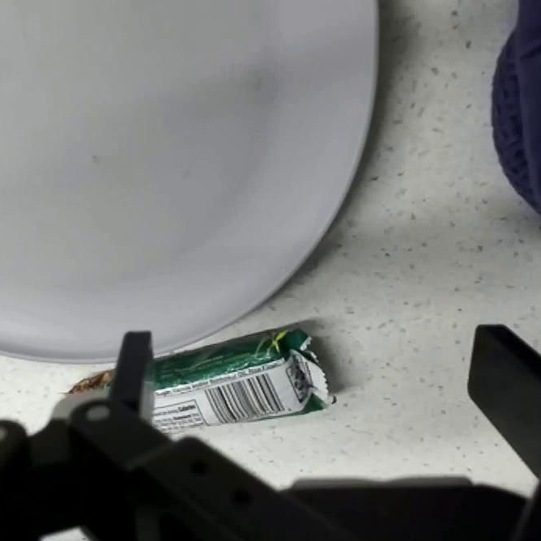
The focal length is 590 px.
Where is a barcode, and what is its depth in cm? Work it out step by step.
Pixel: (244, 399)
Edges: (212, 409), (276, 391)
Size in pixels = √((276 − 212)² + (409 − 391)²) = 66 px
Real size ≈ 3.1 cm
Depth = focal length × real size / size in pixels = 590 × 3.1 / 66 = 27.7 cm
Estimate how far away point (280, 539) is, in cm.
7.4
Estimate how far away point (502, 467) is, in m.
0.32
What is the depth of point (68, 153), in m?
0.24
